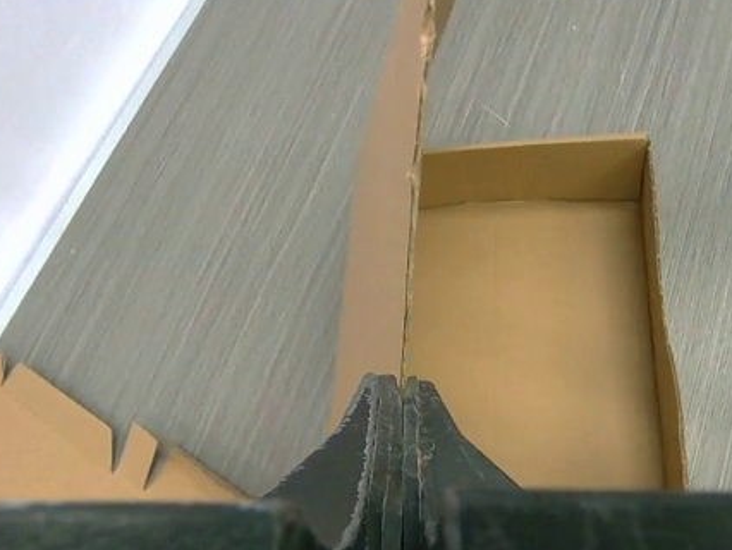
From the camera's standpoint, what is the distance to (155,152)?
58.8cm

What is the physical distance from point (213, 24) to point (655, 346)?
0.483m

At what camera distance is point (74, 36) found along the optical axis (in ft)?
1.940

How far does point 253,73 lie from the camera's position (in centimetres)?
59.7

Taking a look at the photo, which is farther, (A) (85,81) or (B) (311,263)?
(A) (85,81)

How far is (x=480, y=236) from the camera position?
45.4 centimetres

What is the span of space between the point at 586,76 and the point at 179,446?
39.2cm

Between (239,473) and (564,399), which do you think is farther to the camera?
(239,473)

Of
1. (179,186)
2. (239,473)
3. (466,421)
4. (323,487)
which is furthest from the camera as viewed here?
(179,186)

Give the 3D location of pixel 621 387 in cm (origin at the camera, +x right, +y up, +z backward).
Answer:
(15.1, -6.6, -38.5)

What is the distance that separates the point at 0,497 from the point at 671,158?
517 millimetres

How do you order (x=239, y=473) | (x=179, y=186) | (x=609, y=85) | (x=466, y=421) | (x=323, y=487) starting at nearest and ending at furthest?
1. (x=323, y=487)
2. (x=466, y=421)
3. (x=239, y=473)
4. (x=609, y=85)
5. (x=179, y=186)

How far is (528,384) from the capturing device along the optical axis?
1.319 feet

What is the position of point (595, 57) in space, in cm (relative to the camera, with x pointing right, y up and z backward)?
(17.2, 16.3, -50.2)

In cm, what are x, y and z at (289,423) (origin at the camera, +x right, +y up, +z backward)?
(-5.0, -9.8, -44.2)

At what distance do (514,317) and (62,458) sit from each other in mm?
326

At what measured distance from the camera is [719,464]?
355mm

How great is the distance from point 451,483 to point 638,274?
36.7 cm

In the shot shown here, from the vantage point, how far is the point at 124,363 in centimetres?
50.1

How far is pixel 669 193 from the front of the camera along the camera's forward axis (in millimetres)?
436

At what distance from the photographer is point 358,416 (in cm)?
11.3

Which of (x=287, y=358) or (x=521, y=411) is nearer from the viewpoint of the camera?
(x=521, y=411)
